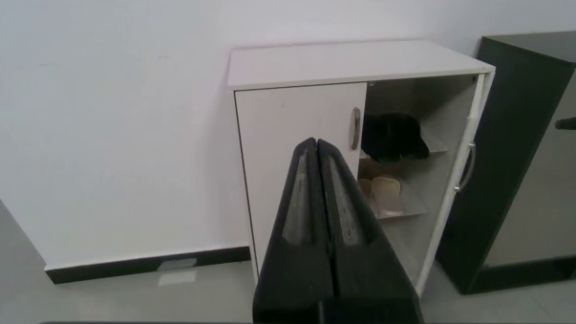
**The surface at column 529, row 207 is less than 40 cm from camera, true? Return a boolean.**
False

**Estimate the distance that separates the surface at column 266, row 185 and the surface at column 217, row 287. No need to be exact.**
55 cm

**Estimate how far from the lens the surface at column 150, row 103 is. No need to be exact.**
81 cm

